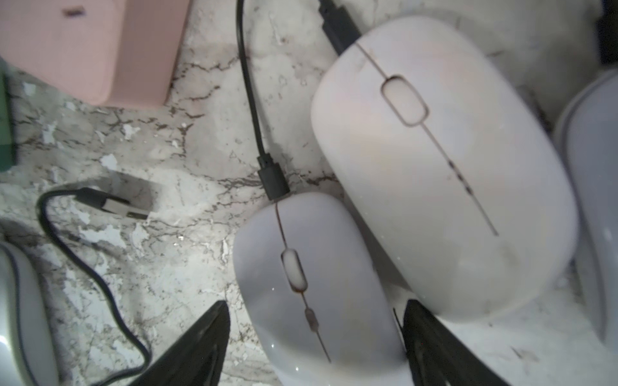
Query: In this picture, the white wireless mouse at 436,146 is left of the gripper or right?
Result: right
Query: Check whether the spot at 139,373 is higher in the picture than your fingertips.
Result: no
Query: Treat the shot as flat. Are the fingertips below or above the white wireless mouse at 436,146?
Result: below
